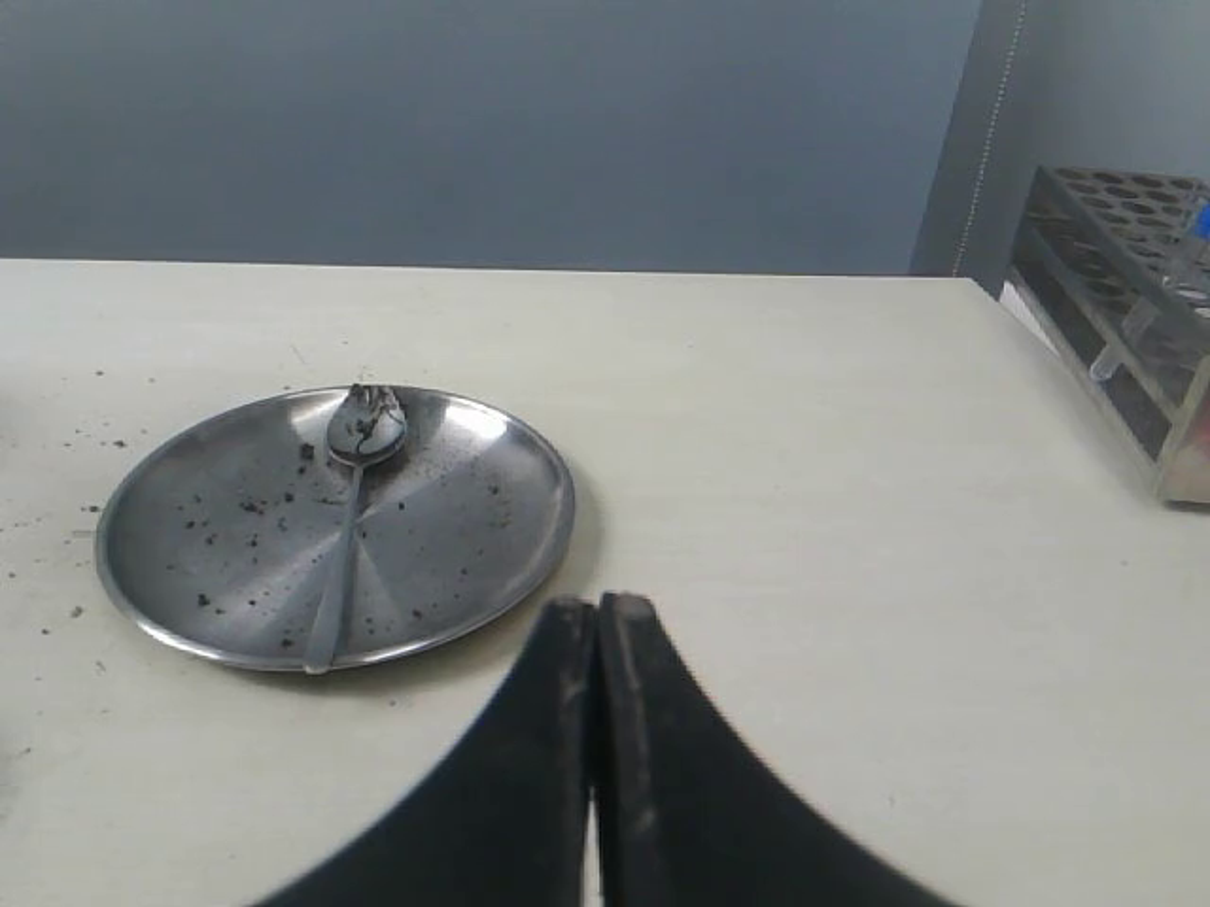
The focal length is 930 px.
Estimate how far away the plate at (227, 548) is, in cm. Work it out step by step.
Physical size ≈ 19.9 cm
Edge pixels: (98, 575), (571, 480)
Size in the image = sqrt((571 - 98)^2 + (575 - 480)^2) = 482 px
Distance = focal length * physical size / size in the image = 930 * 19.9 / 482 = 38.4 cm
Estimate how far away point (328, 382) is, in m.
0.536
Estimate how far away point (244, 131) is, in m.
0.871
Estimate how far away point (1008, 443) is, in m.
0.528
